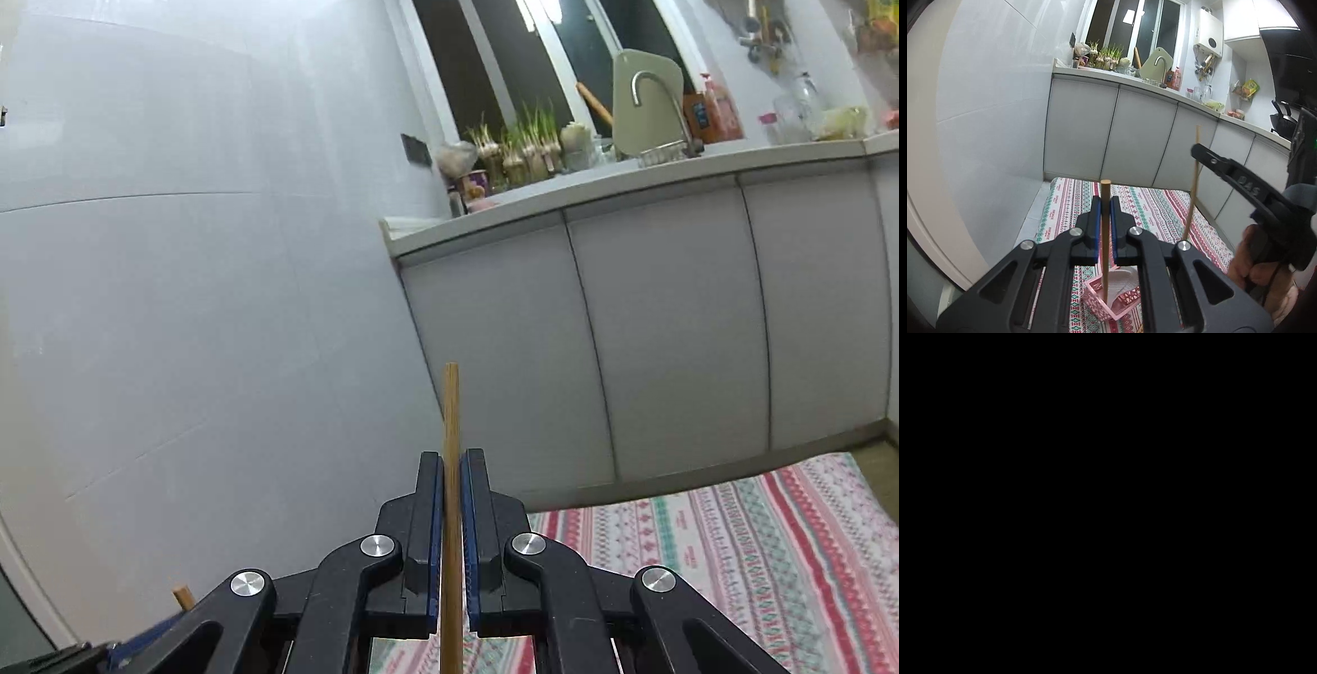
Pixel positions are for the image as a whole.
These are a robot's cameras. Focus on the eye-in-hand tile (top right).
Operator: distance from camera to the white tiled wall seen at <991, 115>?
Robot: about 0.331 meters
Operator: Is the patterned cloth seen at <1145, 205> in front of the surface at <1192, 162>, as seen from the camera?
Robot: yes
Operator: I'm trying to tell which is farther from the camera, the surface at <1044, 240> or the surface at <1027, 215>.
Robot: the surface at <1027, 215>
Operator: Straight-line distance, the surface at <1044, 240> to the white tiled wall seen at <991, 115>?
Robot: about 0.354 meters
Operator: Let me know whether the surface at <999, 220> is farther from the camera than 0.9 meters.
Robot: no
